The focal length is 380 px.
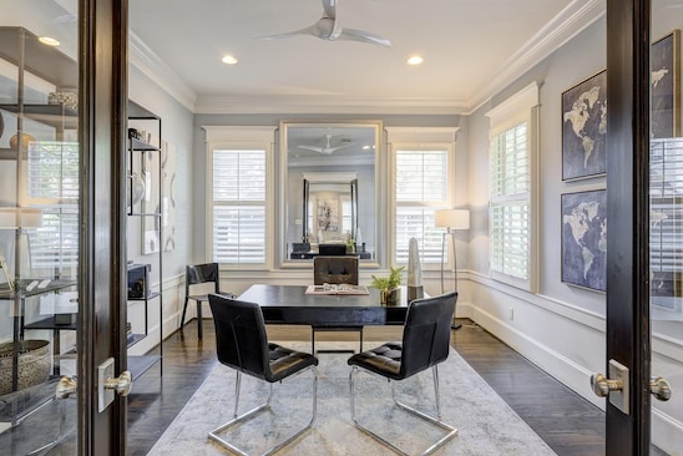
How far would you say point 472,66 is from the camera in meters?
3.90

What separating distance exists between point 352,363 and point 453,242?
9.79 feet

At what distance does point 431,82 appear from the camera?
4362 mm

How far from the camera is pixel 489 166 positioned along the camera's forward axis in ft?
14.5

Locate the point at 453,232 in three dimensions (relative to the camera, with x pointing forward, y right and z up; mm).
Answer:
(5018, 1503, -56)

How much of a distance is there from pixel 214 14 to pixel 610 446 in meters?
3.44

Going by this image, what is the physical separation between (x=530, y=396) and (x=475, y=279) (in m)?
2.15

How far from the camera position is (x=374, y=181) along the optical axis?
5.06 m

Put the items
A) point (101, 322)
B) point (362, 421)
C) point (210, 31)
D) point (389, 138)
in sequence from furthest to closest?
point (389, 138) → point (210, 31) → point (362, 421) → point (101, 322)

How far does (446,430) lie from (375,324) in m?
0.79

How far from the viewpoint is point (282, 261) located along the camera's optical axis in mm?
5061

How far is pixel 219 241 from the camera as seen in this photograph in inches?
199

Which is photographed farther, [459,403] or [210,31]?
[210,31]

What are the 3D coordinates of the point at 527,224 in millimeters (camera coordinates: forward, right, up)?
(3558, 1787, 32)

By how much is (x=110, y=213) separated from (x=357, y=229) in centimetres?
434

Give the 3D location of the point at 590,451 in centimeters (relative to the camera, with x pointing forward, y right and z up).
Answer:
(216, 144, -129)

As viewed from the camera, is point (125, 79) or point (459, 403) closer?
point (125, 79)

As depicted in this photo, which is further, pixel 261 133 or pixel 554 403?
pixel 261 133

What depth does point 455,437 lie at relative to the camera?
231cm

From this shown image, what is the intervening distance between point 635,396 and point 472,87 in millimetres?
4349

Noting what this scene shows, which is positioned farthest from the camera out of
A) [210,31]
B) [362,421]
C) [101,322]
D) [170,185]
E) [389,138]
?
[389,138]

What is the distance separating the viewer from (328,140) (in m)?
5.07

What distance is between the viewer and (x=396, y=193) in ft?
16.6
